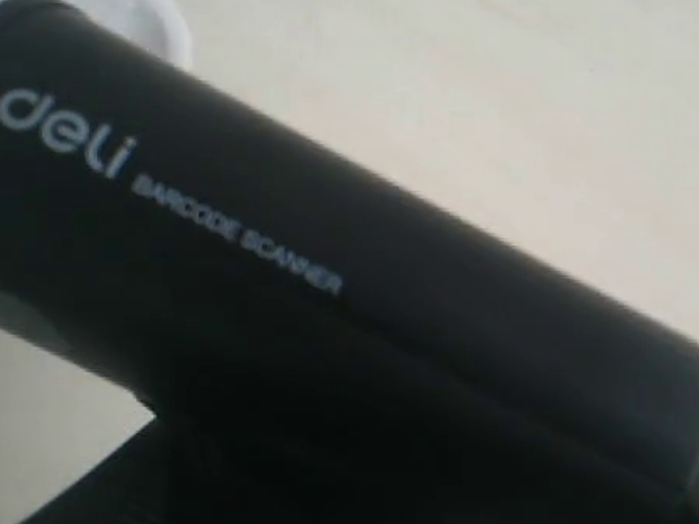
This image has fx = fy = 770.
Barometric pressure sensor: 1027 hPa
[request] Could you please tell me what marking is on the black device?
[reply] Pale lettering reading "deli BARCODE SCANNER"
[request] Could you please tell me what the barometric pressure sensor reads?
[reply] 1027 hPa
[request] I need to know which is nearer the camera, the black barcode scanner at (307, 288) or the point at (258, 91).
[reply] The black barcode scanner at (307, 288).
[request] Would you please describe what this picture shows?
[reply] A black deli barcode scanner is seen close up over a pale surface, with part of a white rounded object behind it at the top left.
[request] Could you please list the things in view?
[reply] Black barcode scanner, white rounded object, pale surface
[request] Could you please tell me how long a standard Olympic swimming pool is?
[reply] A standard Olympic swimming pool is 50 metres long.
